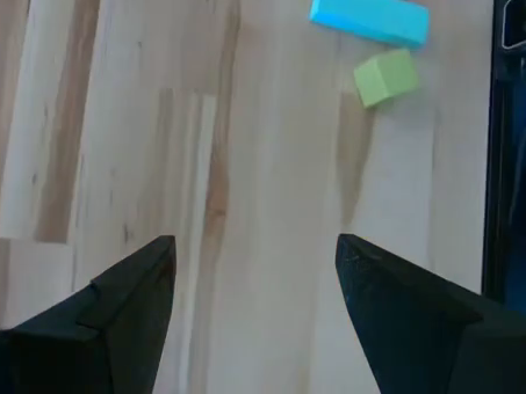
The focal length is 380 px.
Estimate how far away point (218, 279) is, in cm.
26.5
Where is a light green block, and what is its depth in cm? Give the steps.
Position in the image: (384, 74)
Edge pixels: (377, 54), (393, 96)
Span in pixels = √((393 - 377)² + (96 - 54)²) = 45 px
Real span ≈ 3.2 cm
Depth = focal length × real span / span in pixels = 380 × 3.2 / 45 = 27.0 cm
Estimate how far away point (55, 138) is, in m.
0.250
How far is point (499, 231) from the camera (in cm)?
30.9
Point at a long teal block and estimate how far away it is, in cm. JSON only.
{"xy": [357, 11], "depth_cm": 28.1}
